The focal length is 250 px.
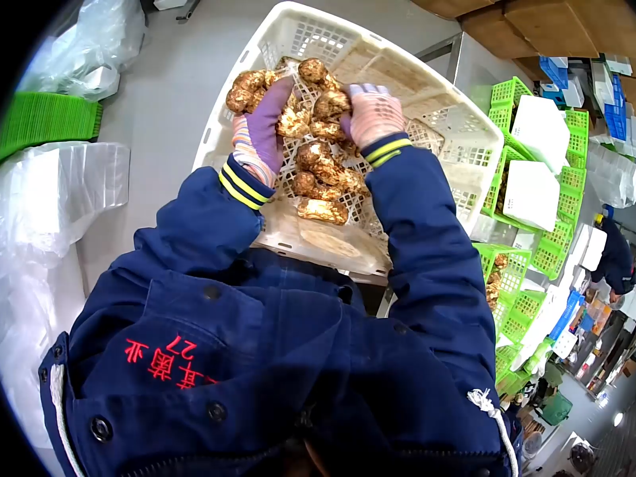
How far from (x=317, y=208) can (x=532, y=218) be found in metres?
0.658

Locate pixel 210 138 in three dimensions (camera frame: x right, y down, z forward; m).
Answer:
(-0.144, -0.131, 0.280)

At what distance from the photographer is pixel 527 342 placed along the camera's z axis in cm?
109.0

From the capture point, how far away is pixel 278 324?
0.186 meters

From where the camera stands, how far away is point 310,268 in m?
0.427

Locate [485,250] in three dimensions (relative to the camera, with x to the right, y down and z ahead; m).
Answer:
(0.395, 0.024, 0.480)

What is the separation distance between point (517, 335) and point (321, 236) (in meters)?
0.839

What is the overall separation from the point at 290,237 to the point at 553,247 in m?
0.835

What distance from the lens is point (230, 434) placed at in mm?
93

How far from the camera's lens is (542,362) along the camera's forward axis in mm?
1129

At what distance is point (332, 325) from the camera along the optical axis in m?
0.188

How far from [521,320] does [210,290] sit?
0.963 meters

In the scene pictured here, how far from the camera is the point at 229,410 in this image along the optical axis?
0.104 m

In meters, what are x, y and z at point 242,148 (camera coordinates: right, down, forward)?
(-0.085, -0.099, 0.248)

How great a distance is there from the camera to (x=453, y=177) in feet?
1.524

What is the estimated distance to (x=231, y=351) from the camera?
0.558 ft

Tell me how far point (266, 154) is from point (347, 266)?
0.203 m

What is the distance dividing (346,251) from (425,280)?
150 mm
